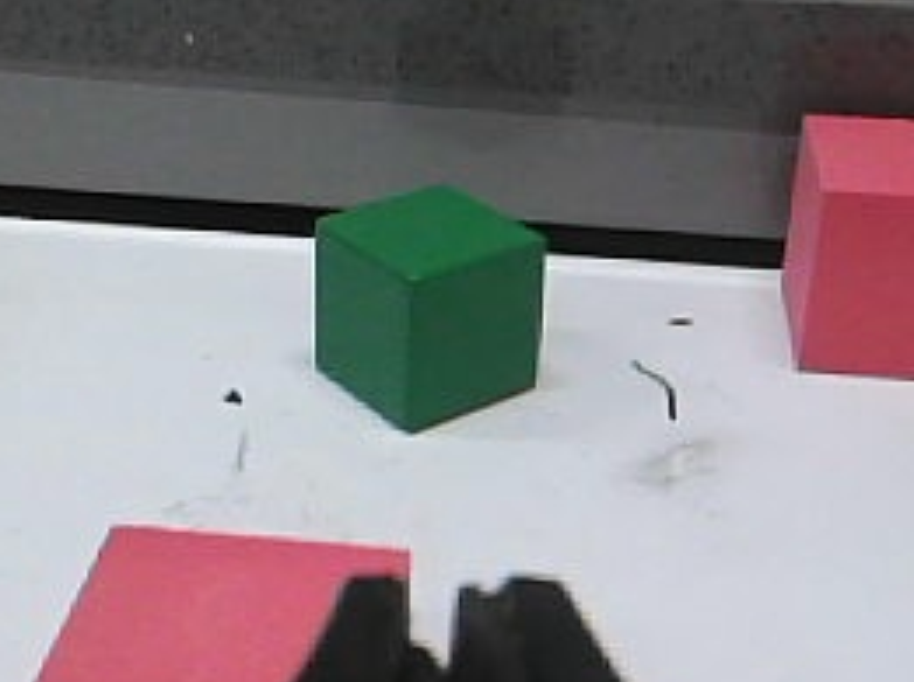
Q1. What is the depth value of the green cube at pixel <425, 281>, in centimeters? A rough figure will do.
A1. ~47 cm

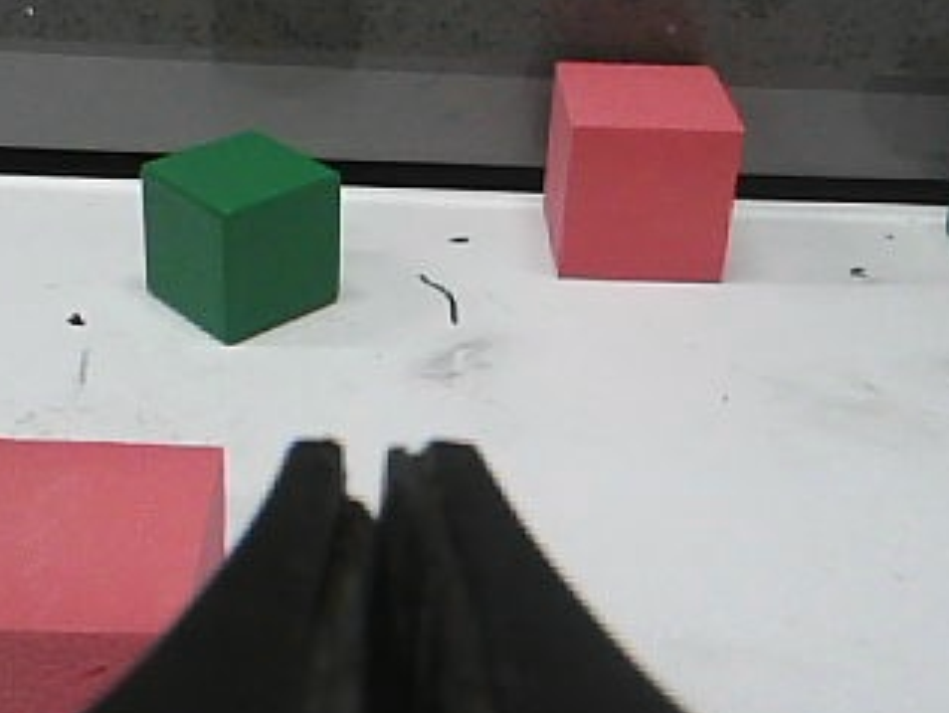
Q2. What is the depth value of the pink cube at pixel <646, 138>, in centimeters? A rough figure will do.
A2. ~51 cm

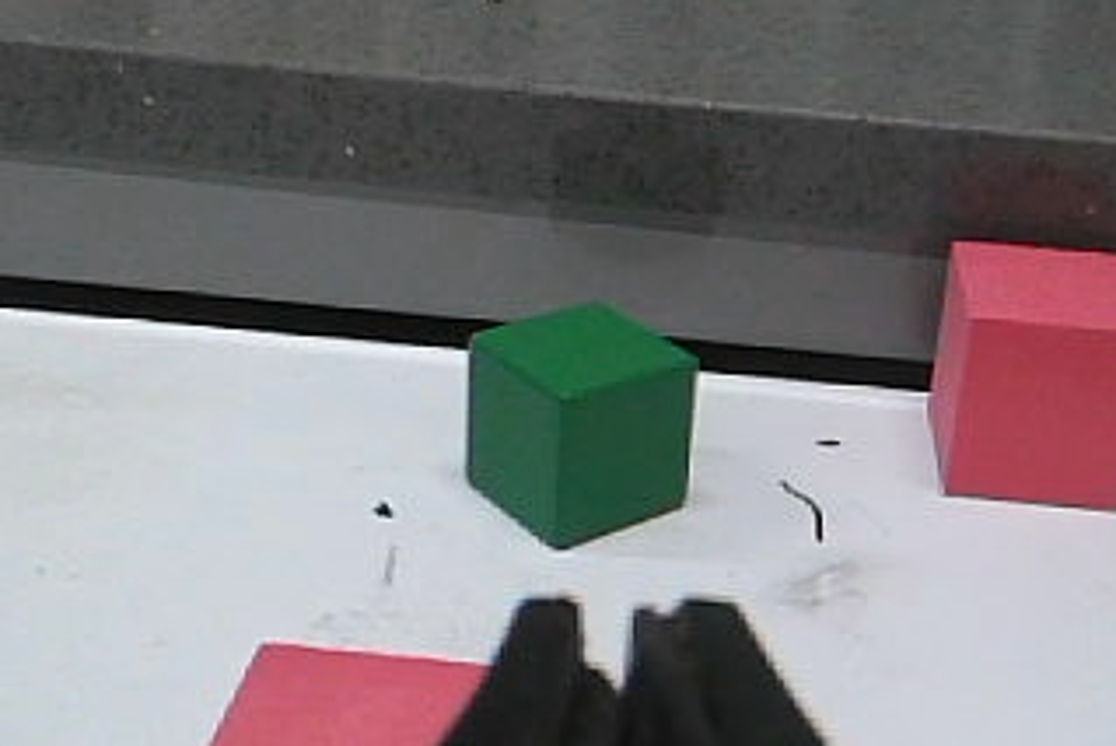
Q3. What is the depth value of the green cube at pixel <578, 394>, in centimeters? A rough figure will do.
A3. ~47 cm

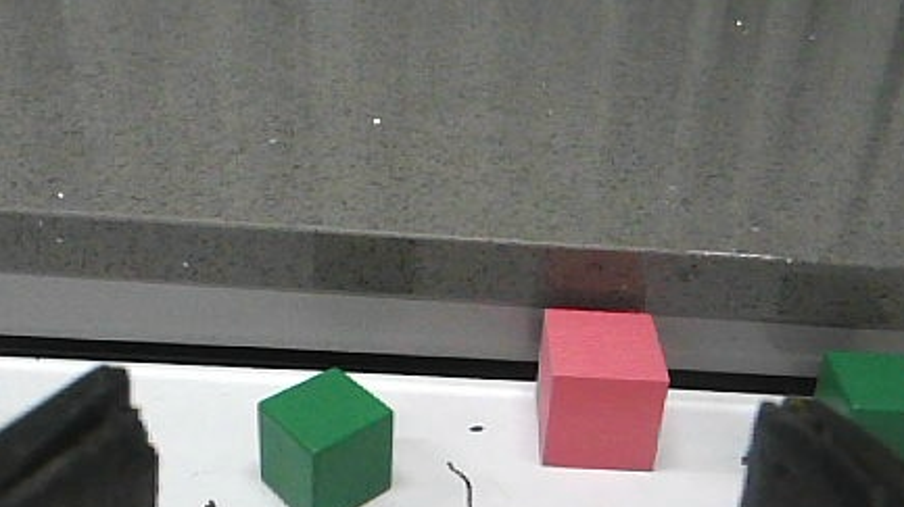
Q4. What is the depth value of the green cube at pixel <324, 430>, in centimeters? A rough figure will do.
A4. ~49 cm

